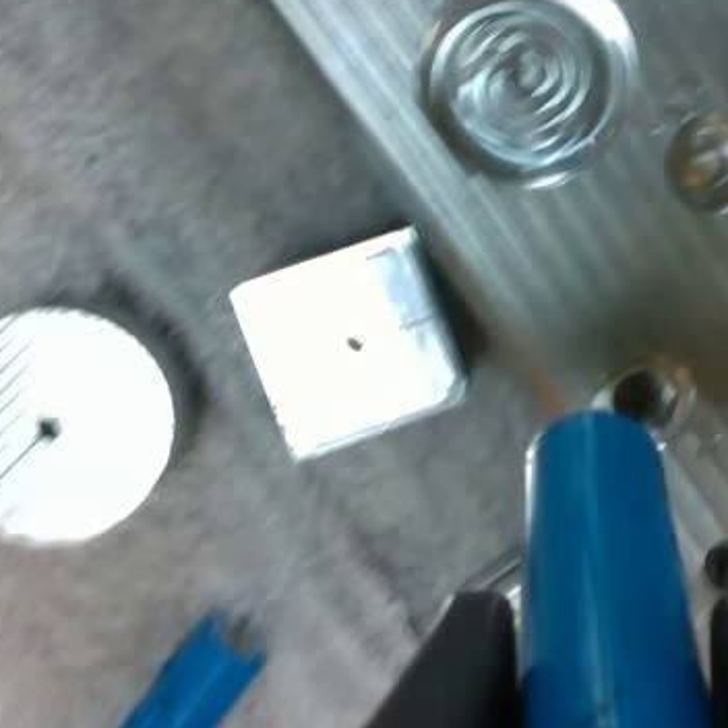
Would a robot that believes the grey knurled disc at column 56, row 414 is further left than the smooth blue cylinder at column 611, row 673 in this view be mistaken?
No.

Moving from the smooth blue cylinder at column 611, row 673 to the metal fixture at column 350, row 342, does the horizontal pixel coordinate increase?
No.

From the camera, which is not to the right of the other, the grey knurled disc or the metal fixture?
The grey knurled disc.

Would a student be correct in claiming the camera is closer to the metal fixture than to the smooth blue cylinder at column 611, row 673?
No.

